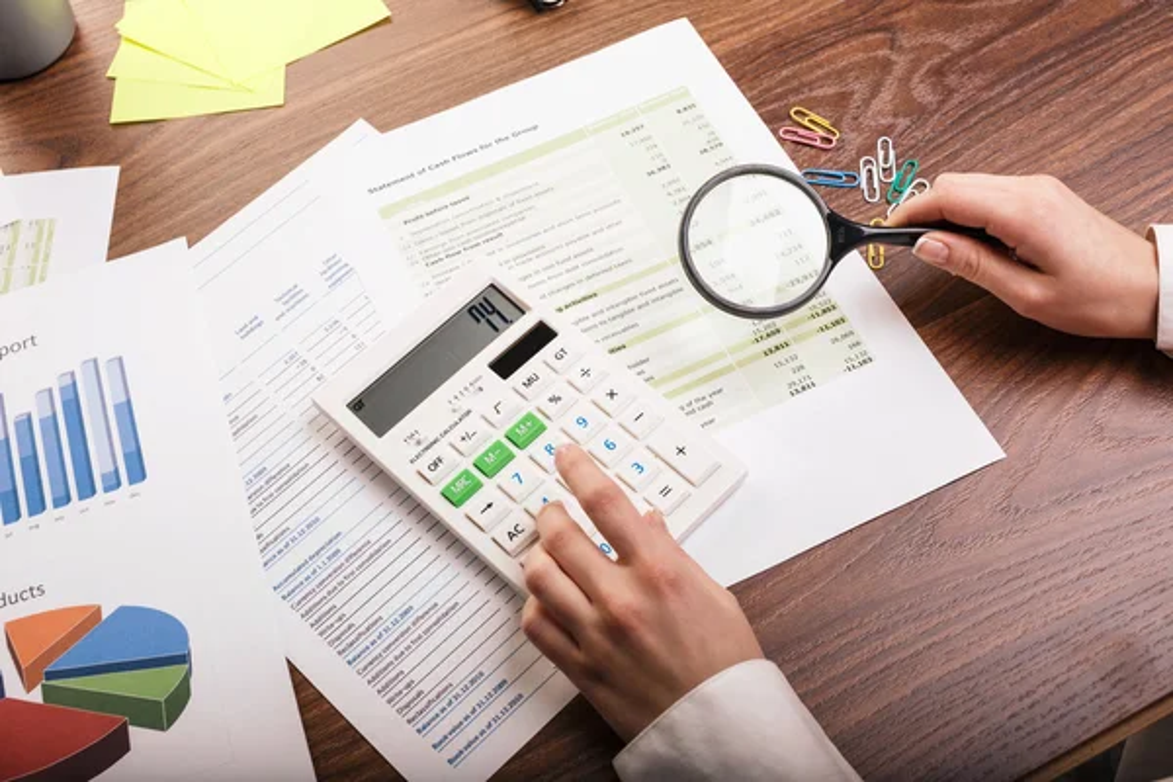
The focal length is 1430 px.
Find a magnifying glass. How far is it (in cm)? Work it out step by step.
Location: (775, 239)
Opposite edges: (681, 243), (994, 239)
Size in pixels = √((994 - 681)² + (243 - 239)²) = 313 px
True size ≈ 14.1 cm
Distance from the camera = focal length × true size / size in pixels = 1430 × 14.1 / 313 = 64.4 cm
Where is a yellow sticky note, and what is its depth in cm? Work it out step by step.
Location: (188, 98)
Opposite edges: (114, 104), (284, 92)
Size in pixels = √((284 - 114)² + (104 - 92)²) = 170 px
True size ≈ 8.3 cm
Distance from the camera = focal length × true size / size in pixels = 1430 × 8.3 / 170 = 69.8 cm
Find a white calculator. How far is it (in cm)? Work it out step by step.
Location: (515, 419)
Opposite edges: (347, 368), (734, 485)
Size in pixels = √((734 - 347)² + (485 - 368)²) = 404 px
True size ≈ 17.0 cm
Distance from the camera = focal length × true size / size in pixels = 1430 × 17.0 / 404 = 60.2 cm
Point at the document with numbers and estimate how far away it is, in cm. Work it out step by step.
Location: (634, 298)
Opposite edges: (452, 110), (927, 491)
Size in pixels = √((927 - 452)² + (491 - 110)²) = 609 px
True size ≈ 27.6 cm
Distance from the camera = focal length × true size / size in pixels = 1430 × 27.6 / 609 = 64.8 cm
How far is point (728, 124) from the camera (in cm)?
68.1
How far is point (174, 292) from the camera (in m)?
0.655
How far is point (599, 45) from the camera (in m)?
0.705
